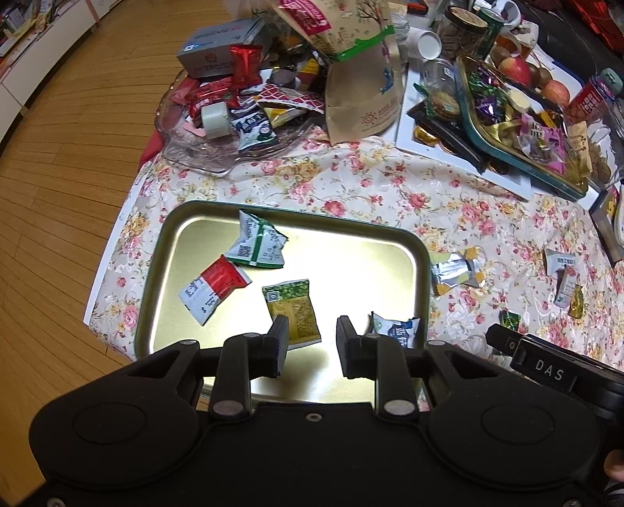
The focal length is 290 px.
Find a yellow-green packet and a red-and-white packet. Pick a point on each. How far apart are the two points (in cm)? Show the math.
Yellow-green packet: pixel (287, 298), depth ≈ 30.0 cm
Red-and-white packet: pixel (215, 284), depth ≈ 30.0 cm
Difference in the image plane ≈ 7.9 cm
Depth difference = 30.0 − 30.0 = 0.0 cm
Straight-line distance = √(difference in the image plane² + depth difference²) = √(7.9² + 0.0²) = 7.9 cm
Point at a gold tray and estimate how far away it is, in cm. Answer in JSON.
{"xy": [362, 268], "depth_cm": 32.4}
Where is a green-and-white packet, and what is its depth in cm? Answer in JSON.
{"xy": [258, 245], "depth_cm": 29.7}
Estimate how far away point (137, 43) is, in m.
0.899
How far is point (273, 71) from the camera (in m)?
0.365
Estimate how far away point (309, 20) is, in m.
0.230
